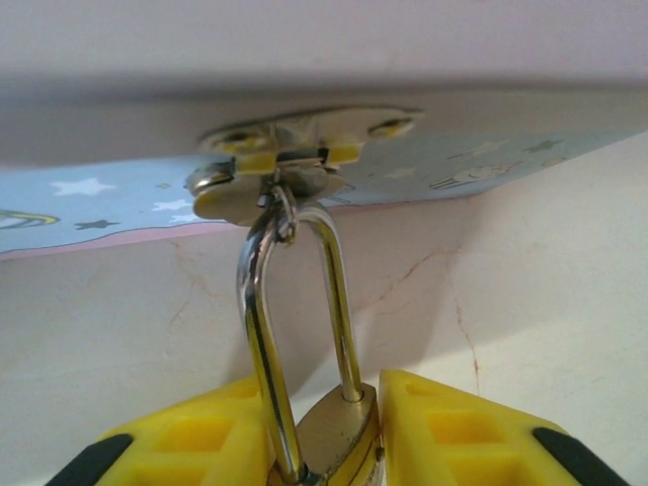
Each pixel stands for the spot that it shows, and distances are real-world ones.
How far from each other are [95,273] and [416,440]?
7.3 cm

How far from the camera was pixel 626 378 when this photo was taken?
0.134 metres

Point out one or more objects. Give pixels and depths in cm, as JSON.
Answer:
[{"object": "pale blue tin", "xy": [486, 162], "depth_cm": 7.1}, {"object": "padlock", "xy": [342, 425], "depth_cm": 7.8}, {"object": "shackle", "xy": [261, 304], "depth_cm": 5.6}]

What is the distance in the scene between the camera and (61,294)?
0.084 metres

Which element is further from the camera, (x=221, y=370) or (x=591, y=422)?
(x=591, y=422)

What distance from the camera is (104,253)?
88 mm

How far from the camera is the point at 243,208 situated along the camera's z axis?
57 millimetres

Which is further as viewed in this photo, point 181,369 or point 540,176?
point 540,176

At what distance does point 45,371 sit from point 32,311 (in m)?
0.013

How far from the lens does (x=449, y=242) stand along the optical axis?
0.388ft

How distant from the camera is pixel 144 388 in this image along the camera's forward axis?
0.284 feet

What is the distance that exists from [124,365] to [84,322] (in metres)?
0.012

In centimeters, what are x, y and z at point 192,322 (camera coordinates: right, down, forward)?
(-3.0, 1.8, 9.2)

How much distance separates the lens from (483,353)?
0.117 m

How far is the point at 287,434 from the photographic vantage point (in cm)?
6.8

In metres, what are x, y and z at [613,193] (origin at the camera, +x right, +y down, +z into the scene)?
(0.106, -0.018, 0.145)

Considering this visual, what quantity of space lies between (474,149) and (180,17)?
4.6 centimetres

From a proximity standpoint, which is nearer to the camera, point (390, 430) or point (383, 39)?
point (383, 39)
